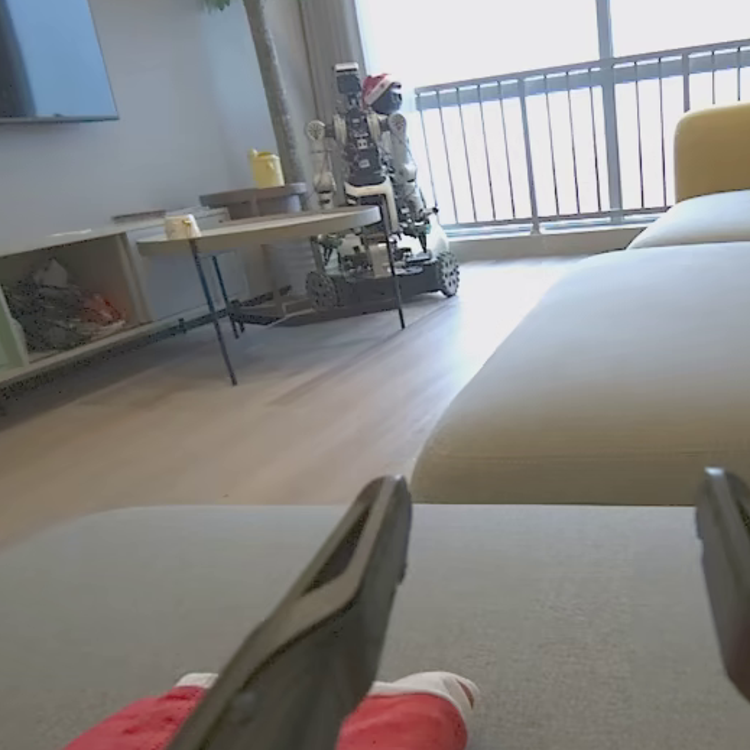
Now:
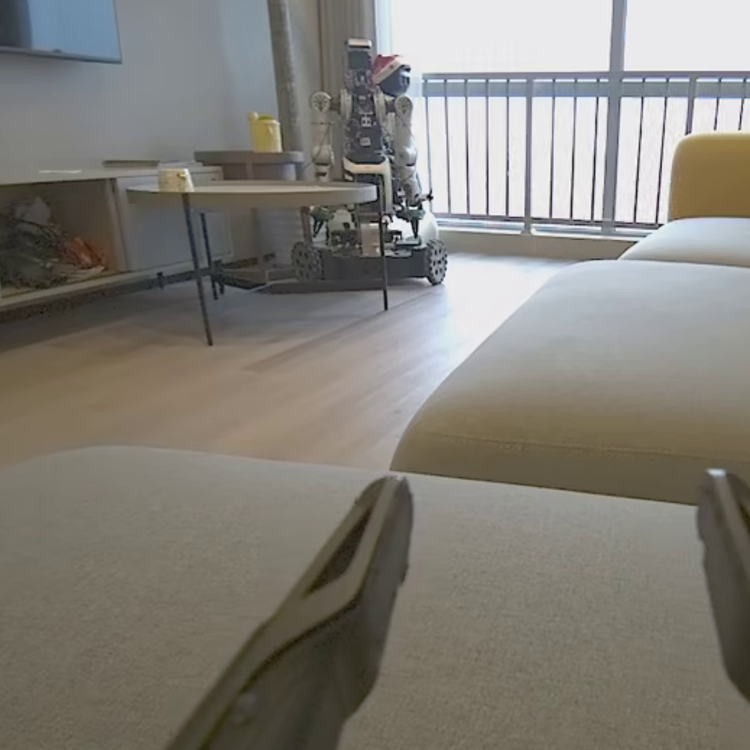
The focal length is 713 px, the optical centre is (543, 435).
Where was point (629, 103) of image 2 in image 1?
[623, 88]
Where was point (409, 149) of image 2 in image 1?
[408, 165]
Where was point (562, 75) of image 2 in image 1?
[553, 70]
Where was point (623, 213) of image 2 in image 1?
[630, 200]
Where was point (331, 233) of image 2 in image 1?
[342, 258]
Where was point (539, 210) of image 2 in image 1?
[546, 208]
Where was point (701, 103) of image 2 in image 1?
[697, 78]
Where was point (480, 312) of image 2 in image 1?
[494, 320]
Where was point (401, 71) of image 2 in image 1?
[392, 89]
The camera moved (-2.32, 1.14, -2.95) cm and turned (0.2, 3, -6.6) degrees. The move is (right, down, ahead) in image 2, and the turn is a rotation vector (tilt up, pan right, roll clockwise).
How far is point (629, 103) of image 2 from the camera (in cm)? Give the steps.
In image 1: (623, 88)
Lens distortion: small
Corrected for the turn = (623, 88) rotated by (-0.2, -3, 6.6) degrees = (624, 102)
Disparity in x = 624 - 629 = -5 px, too small to triangulate
Estimated depth ≈ 382.4 cm
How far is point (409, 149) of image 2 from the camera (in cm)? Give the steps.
In image 1: (408, 165)
Lens distortion: small
Corrected for the turn = (408, 165) rotated by (-0.2, -3, 6.6) degrees = (401, 149)
Disparity in x = 401 - 409 = -8 px, too small to triangulate
Estimated depth ≈ 305.1 cm
